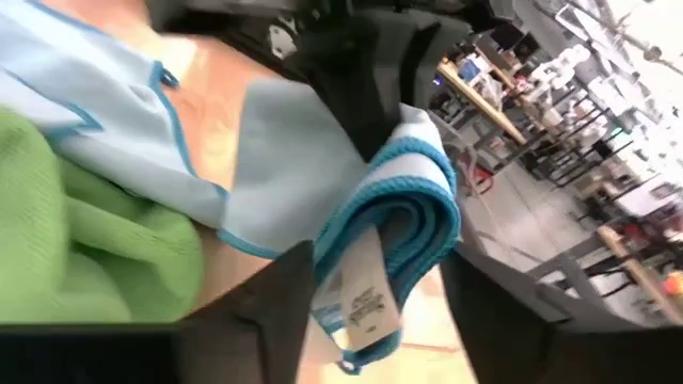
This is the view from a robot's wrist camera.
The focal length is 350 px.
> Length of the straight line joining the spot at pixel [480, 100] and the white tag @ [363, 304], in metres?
I'd say 2.78 m.
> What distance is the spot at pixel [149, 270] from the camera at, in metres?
Depth: 0.17 m.
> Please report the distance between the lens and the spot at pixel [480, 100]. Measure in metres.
Roughly 2.58 m.
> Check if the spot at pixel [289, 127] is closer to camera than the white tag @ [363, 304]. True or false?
false
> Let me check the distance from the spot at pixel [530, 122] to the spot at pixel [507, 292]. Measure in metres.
Looks like 4.06 m.
